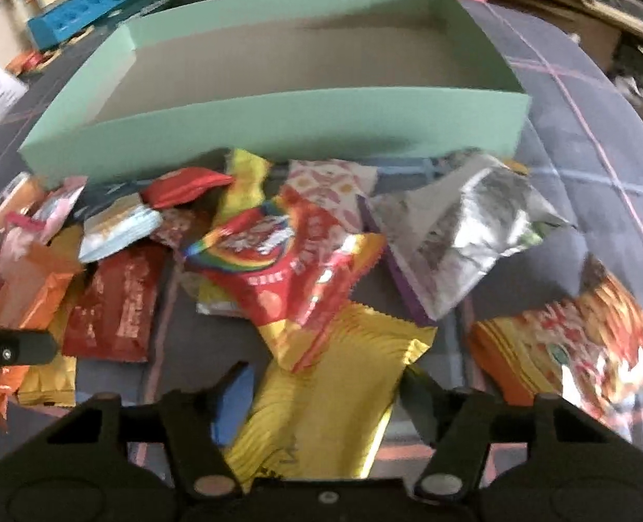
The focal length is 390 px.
Q1. Report the depth value at the yellow packet located at (338, 393). Answer 'null' if you can't see it.
A1. Close to 139 mm.

Q2. Does the spot at (581, 85) lie farther from the camera than the spot at (523, 6)?
A2. No

Q3. Locate a red rainbow packet with one point. Answer 'null' if you can't see it.
A3. (280, 258)

Q4. Any orange-red bag in view?
A4. Yes

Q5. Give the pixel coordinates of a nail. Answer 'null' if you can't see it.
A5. null

Q6. Determine the distance from the spot at (570, 349) to the spot at (126, 374).
A6. roughly 222 mm

Q7. Range to the empty mint-green box located at (259, 112)? Answer 'null' if you can't see it.
A7. 230 mm from the camera.

